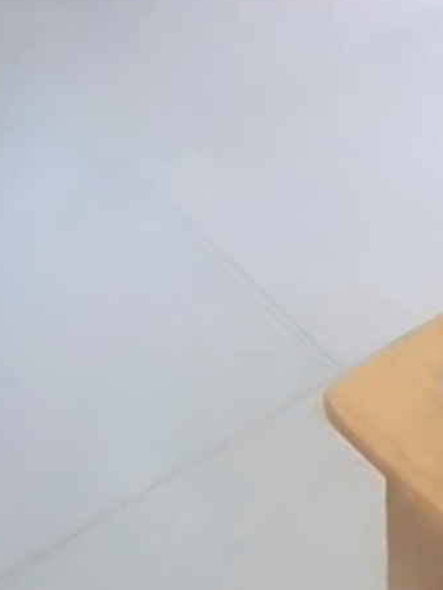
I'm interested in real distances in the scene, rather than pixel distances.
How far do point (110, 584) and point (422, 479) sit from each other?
1.005 m

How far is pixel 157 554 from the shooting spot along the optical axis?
141.4 cm

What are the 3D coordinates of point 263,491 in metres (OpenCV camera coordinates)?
(0.066, 0.310, 1.449)

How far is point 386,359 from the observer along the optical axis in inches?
21.98

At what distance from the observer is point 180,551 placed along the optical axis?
1.425m

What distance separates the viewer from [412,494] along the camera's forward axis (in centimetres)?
48.5

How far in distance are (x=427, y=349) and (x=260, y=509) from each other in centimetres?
94.7

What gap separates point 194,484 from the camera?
1415mm

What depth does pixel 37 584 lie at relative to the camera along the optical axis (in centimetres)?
137.0

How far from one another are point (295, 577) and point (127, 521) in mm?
288

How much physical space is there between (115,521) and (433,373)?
93.5 cm

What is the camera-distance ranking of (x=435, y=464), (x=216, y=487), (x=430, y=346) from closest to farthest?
(x=435, y=464)
(x=430, y=346)
(x=216, y=487)

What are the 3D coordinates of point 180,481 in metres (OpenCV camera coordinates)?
(-0.061, 0.285, 1.414)

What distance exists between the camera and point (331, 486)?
1463 millimetres

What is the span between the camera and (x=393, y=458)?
50.2 centimetres

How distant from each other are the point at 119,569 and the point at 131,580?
0.086ft

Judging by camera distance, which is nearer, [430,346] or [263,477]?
[430,346]

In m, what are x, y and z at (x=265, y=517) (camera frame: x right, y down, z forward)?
(0.070, 0.353, 1.455)

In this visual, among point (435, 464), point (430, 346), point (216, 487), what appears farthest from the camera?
point (216, 487)

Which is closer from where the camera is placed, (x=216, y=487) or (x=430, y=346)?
(x=430, y=346)

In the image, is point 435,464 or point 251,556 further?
point 251,556

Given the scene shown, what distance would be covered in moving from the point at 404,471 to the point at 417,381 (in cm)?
7.0

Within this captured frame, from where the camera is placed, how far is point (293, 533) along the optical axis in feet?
4.804
